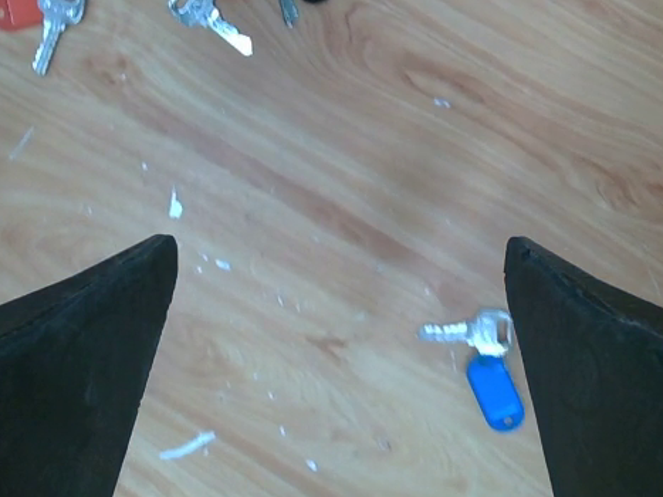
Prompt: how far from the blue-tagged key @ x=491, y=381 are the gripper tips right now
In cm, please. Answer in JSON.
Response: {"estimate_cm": 19.9}

